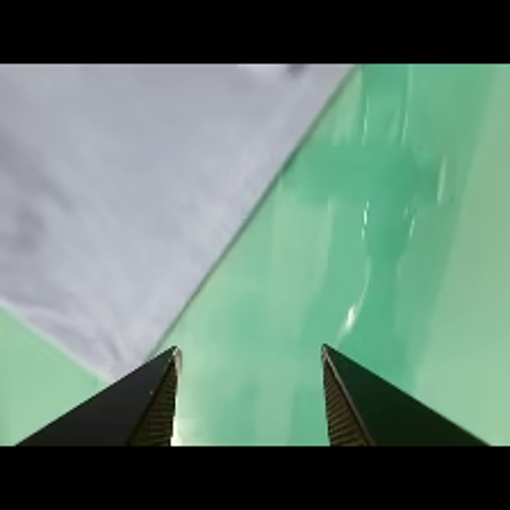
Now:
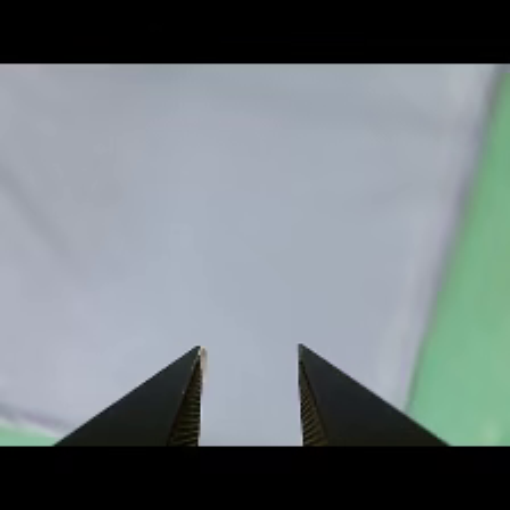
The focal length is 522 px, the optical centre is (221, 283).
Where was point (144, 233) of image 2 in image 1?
[147, 179]
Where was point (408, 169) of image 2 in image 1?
out of view
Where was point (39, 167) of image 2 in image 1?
[14, 105]
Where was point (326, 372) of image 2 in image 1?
on the gripper
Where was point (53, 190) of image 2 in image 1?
[33, 133]
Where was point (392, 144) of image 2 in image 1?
out of view
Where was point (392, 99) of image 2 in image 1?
out of view
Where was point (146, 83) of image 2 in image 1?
out of view
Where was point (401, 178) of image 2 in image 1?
out of view
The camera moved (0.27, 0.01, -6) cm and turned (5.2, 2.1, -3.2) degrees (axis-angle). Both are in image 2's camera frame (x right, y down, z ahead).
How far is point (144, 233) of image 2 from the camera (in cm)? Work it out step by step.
Same point in image 1: (147, 179)
Lens distortion: small
Corrected for the turn = (147, 179) rotated by (-5.2, -2.1, 3.2) degrees = (133, 223)
Disparity in x = 133 − 144 = -11 px
Pixels from centre = 133 − 221 = -88 px
Depth = (focal length × move right − pixels from centre × move ahead) ÷ disparity = (522 × 0.27 − (-88) × (-6)) ÷ (-11) = (140.94 − 528) ÷ (-11) = -387.06 ÷ (-11) = 35.2 cm
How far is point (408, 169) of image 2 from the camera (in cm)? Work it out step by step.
Same point in image 1: out of view, so can't triangulate
Estimated depth ≈ 30.9 cm
